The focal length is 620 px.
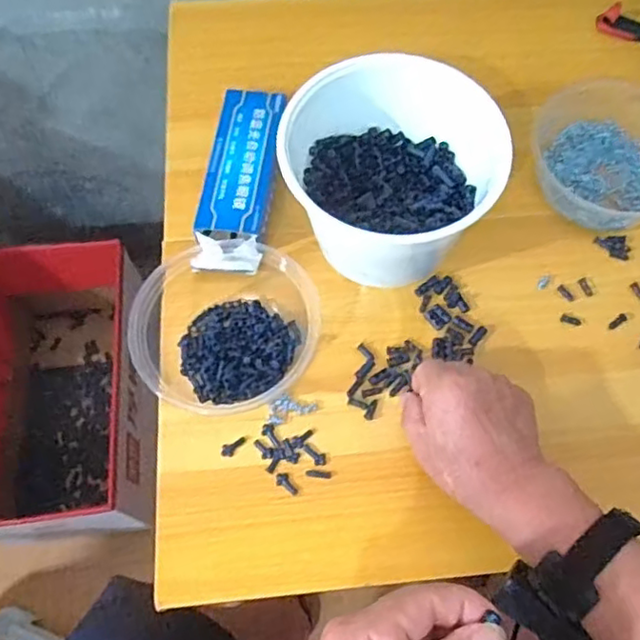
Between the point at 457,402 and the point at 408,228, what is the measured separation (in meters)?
0.14

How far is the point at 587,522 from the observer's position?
0.36m

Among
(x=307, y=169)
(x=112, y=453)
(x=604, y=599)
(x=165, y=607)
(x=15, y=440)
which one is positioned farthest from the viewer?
(x=15, y=440)

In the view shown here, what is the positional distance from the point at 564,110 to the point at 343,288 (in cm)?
27.1

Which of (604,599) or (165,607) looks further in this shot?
(165,607)

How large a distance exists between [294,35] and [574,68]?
0.29m

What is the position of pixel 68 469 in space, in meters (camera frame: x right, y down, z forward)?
(-0.390, 0.233, 0.984)

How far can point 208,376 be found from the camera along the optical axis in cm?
48.6

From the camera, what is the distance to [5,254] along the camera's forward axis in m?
0.91

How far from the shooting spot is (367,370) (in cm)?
49.6

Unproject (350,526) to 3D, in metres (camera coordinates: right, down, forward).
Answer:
(0.023, 0.152, 0.453)

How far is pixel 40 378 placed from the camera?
1016 mm

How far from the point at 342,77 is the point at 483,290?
205mm

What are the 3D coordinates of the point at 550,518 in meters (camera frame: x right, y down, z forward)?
(0.139, 0.119, 0.363)

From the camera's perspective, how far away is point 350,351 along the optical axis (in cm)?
50.3

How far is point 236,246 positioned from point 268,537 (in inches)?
9.27

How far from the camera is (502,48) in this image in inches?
25.25

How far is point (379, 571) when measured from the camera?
441 mm

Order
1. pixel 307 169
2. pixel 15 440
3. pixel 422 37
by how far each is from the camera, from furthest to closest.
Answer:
pixel 15 440 > pixel 422 37 > pixel 307 169

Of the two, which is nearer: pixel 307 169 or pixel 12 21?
pixel 307 169

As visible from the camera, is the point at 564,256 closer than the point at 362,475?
No

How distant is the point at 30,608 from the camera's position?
901mm

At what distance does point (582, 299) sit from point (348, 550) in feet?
0.92
